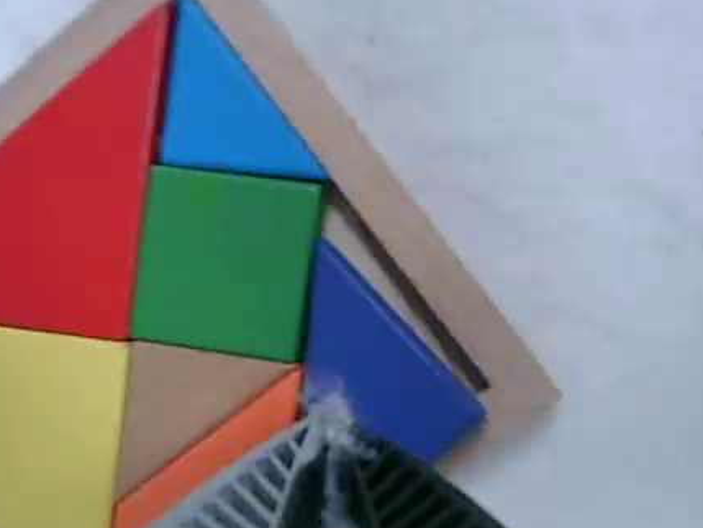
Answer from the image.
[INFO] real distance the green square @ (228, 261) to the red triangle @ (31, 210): 43 mm
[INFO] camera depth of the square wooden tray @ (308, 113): 145 mm
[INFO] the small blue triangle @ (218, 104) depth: 147 mm
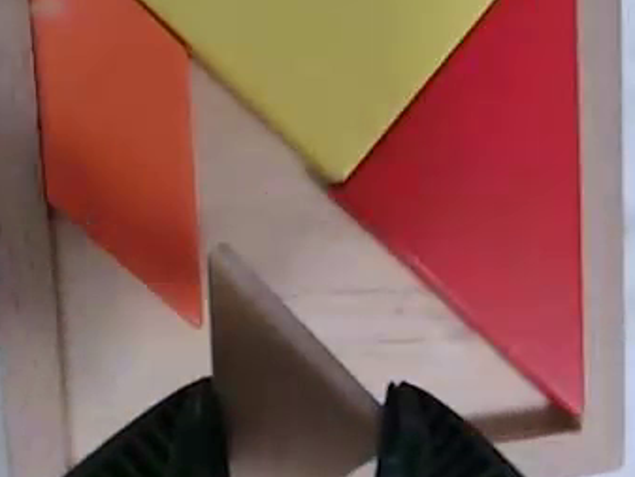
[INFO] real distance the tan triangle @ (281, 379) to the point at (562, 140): 77 mm
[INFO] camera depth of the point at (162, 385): 155 mm
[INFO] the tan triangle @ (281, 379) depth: 117 mm
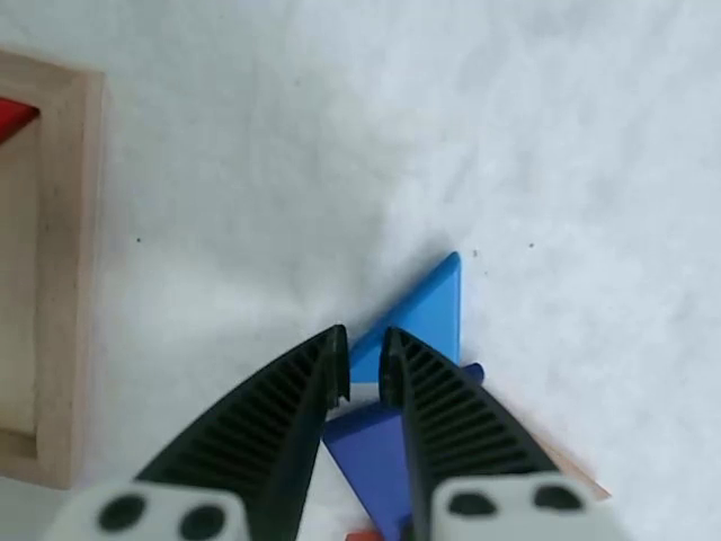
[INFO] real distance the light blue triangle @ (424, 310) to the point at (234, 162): 57 mm
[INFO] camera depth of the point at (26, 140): 119 mm
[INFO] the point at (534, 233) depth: 124 mm
